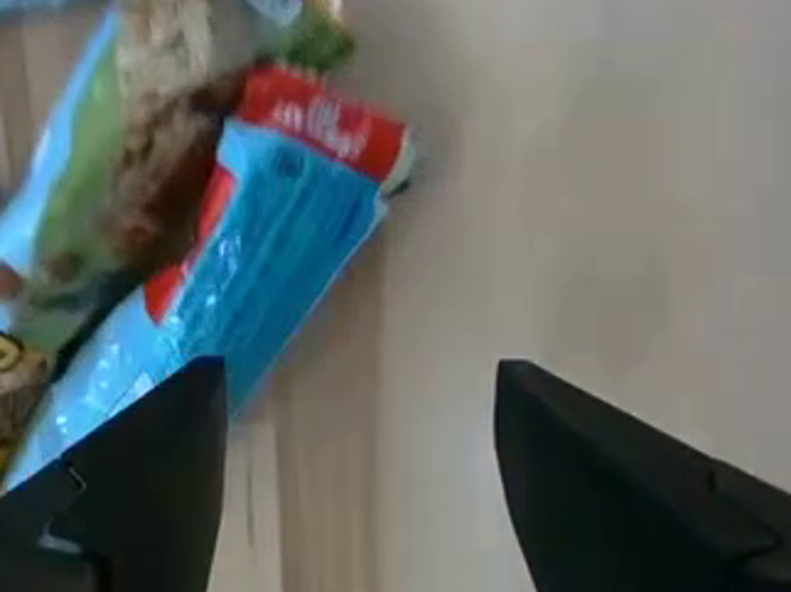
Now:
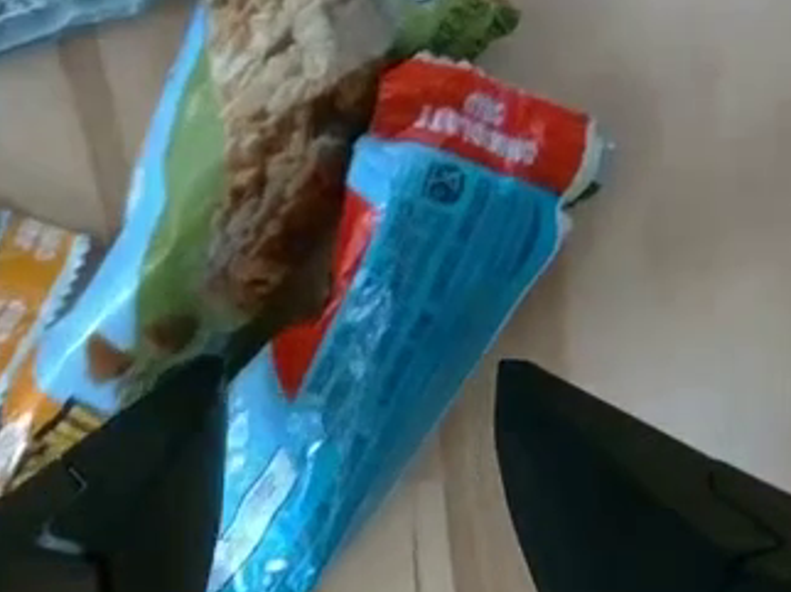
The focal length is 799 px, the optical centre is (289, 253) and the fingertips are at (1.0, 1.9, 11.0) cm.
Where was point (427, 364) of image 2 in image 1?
[268, 303]
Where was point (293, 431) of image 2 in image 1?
[156, 353]
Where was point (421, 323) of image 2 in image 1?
[264, 269]
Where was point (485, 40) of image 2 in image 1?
[329, 60]
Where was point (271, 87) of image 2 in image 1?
[162, 75]
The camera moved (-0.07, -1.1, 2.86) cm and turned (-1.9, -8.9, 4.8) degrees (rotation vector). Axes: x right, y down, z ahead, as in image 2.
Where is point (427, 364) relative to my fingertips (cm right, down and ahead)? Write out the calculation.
Match in image 1: (268, 303)
Lens distortion: small
Corrected for the turn = (268, 303) rotated by (1.9, 8.9, -4.8) degrees = (396, 273)
Disparity in y = 273 − 364 = -91 px
Pixels from centre = 273 − 253 = 20 px
Depth = (focal length × move down − pixels from centre × move ahead) / disparity = (799 × (-1.1) − 20 × 2.86) / (-91) = (-878.9 − 57.2) / (-91) = -936.1 / (-91) = 10.3 cm
Right of the camera = (x − centre x) × depth / focal length = (427 − 289) × 10.3 / 799 = 1.8 cm
Down from the camera = (y − centre y) × depth / focal length = (364 − 253) × 10.3 / 799 = 1.4 cm
From the fingertips = (right, down, depth) − fingertips = (1.8, 1.4, 10.3) − (1.0, 1.9, 11.0) = (0.8, -0.5, -0.7) cm
Would the fingertips close on that exact spot? yes
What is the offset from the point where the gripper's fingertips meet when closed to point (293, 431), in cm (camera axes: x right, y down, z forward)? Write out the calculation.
Match in image 1: (156, 353)
Lens distortion: small
Corrected for the turn = (156, 353) rotated by (1.9, 8.9, -4.8) degrees = (289, 331)
Disparity in y = 331 − 431 = -100 px
Pixels from centre = 331 − 253 = 78 px
Depth = (focal length × move down − pixels from centre × move ahead) / disparity = (799 × (-1.1) − 78 × 2.86) / (-100) = (-878.9 − 223.08) / (-100) = -1101.98 / (-100) = 11.0 cm
Right of the camera = (x − centre x) × depth / focal length = (293 − 289) × 11.0 / 799 = 0.1 cm
Down from the camera = (y − centre y) × depth / focal length = (431 − 253) × 11.0 / 799 = 2.5 cm
From the fingertips = (right, down, depth) − fingertips = (0.1, 2.5, 11.0) − (1.0, 1.9, 11.0) = (-0.9, 0.6, 0.0) cm
Would the fingertips close on that exact spot? yes
